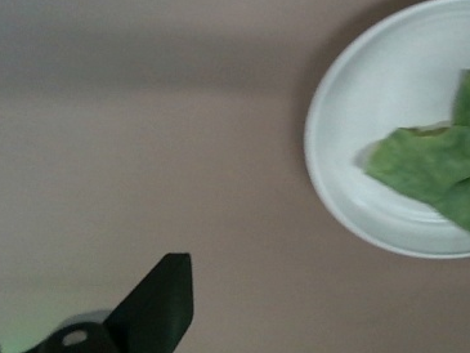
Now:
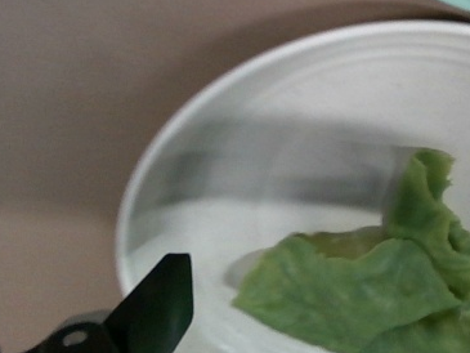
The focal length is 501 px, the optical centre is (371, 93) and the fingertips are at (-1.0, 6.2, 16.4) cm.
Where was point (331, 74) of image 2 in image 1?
[419, 28]
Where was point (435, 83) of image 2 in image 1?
out of view
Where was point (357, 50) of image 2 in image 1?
[433, 14]
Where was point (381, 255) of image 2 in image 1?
[451, 135]
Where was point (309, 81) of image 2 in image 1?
[407, 34]
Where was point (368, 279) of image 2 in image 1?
[445, 149]
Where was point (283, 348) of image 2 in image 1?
[394, 201]
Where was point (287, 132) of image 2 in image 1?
[393, 64]
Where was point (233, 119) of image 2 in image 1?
[364, 60]
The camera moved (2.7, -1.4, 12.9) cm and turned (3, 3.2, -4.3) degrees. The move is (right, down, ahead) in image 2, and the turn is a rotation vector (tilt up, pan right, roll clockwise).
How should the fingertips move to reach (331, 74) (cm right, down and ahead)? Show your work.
Same point in image 1: (419, 28)
Lens distortion: small
Corrected for the turn = (419, 28) rotated by (-3, -3.2, 4.3) degrees = (394, 57)
Shift in x = 394 - 331 = 63 px
Pixels from centre = 394 - 371 = 23 px
Depth = (focal length * move right - pixels from centre * move ahead) / shift = (501 * 2.7 - 23 * 12.9) / 63 = (1352.7 - 296.7) / 63 = 1056 / 63 = 16.8 cm
Right of the camera = (x - centre x) * depth / focal length = (331 - 371) * 16.8 / 501 = -1.3 cm
Down from the camera = (y - centre y) * depth / focal length = (74 - 93) * 16.8 / 501 = -0.6 cm
Offset = (right, down, depth) - fingertips = (-1.3, -0.6, 16.8) - (-1.0, 6.2, 16.4) = (-0.3, -6.8, 0.4) cm
If I closed now, would that point be between the fingertips? no
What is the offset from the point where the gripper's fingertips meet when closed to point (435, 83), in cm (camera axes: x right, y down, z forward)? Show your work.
Same point in image 1: out of view, so can't triangulate
Depth by eye ≈ 16.5 cm
Right of the camera = (x - centre x) * depth / focal length = (435 - 371) * 16.5 / 501 = 2.1 cm
Down from the camera = (y - centre y) * depth / focal length = (83 - 93) * 16.5 / 501 = -0.3 cm
Offset = (right, down, depth) - fingertips = (2.1, -0.3, 16.5) - (-1.0, 6.2, 16.4) = (3.1, -6.5, 0.1) cm
If I closed now, would that point be between the fingertips? no
